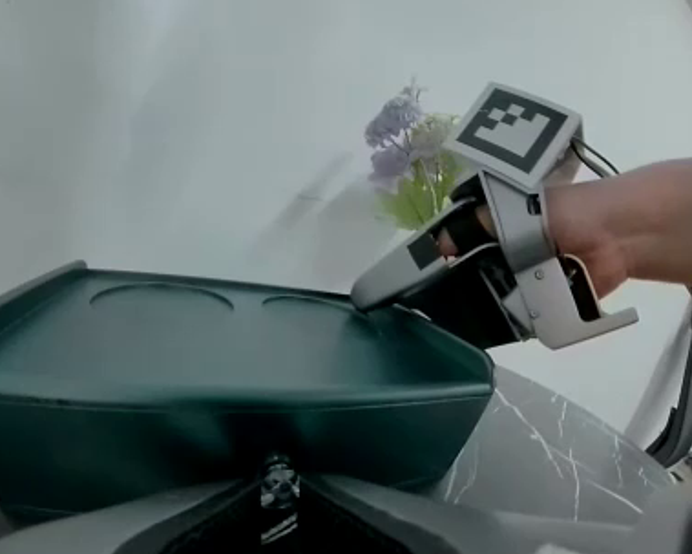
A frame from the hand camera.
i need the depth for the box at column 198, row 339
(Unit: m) The distance from the camera to the box at column 198, row 339 is 0.114m.
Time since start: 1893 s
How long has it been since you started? 1893 s
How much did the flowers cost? I can't tell from the image.
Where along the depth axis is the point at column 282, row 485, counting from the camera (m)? Along the camera's viewing axis, the point at column 282, row 485 is 0.084m out.
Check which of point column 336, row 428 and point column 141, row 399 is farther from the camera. Comparing point column 336, row 428 with point column 141, row 399, the object at greater depth is point column 336, row 428.
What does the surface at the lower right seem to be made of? It looks like grey marble or a marble-patterned material with white veins.
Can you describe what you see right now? A hand wearing a grey gripper device with a black-and-white marker on it is holding the edge of a dark green tray-like object on a grey marbled surface, with purple flowers behind.
